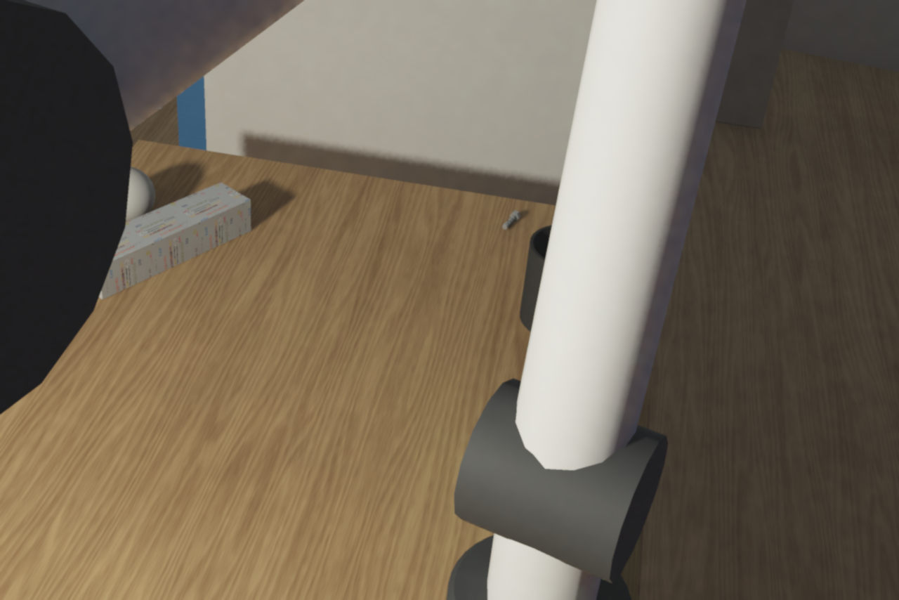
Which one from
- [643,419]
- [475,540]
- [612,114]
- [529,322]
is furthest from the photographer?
[529,322]

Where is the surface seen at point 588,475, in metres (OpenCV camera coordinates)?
(0.084, 0.106, 0.749)

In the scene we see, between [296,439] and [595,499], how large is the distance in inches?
13.86

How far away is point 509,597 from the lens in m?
0.83

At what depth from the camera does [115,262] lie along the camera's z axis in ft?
3.77

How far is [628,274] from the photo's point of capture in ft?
2.26

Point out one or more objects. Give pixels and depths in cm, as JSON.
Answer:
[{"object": "bolt", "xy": [512, 218], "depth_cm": 132.5}]

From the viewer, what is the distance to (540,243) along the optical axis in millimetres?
1175

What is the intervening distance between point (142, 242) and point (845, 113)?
2313 mm

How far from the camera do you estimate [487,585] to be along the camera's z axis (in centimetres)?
86.5

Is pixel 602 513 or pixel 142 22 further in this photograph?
pixel 602 513

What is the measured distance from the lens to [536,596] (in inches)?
32.05

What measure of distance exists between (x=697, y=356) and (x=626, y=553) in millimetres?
1441

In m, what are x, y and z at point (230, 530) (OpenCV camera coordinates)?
(-0.166, 0.174, 0.936)

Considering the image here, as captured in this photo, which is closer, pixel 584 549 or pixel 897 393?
pixel 584 549

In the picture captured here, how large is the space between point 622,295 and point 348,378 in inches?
17.60

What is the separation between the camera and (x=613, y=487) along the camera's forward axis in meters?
0.74

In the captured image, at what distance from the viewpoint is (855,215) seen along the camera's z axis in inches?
104.52
